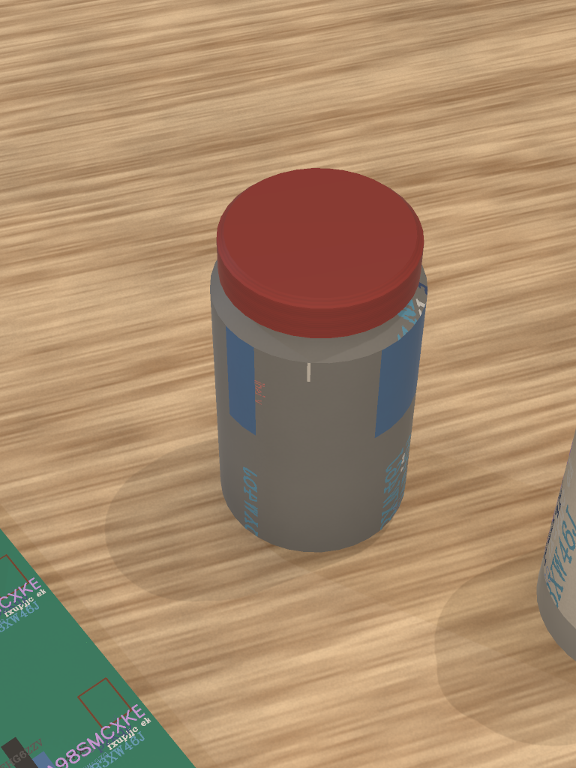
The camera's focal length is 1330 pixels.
> Say the depth of the jar seen at <316, 355>.
approx. 0.354 meters
> How much distance separates the camera from the spot at pixel <100, 716>?
approx. 0.369 meters
> Which sits further from the lens, the spot at pixel <529, 421> or the spot at pixel <494, 709>?
the spot at pixel <529, 421>
> Distance of the spot at pixel <88, 235> from the lens?
approx. 0.527 meters
> Where along the depth axis is the spot at pixel <448, 594>, counting from the camera?
approx. 0.417 meters
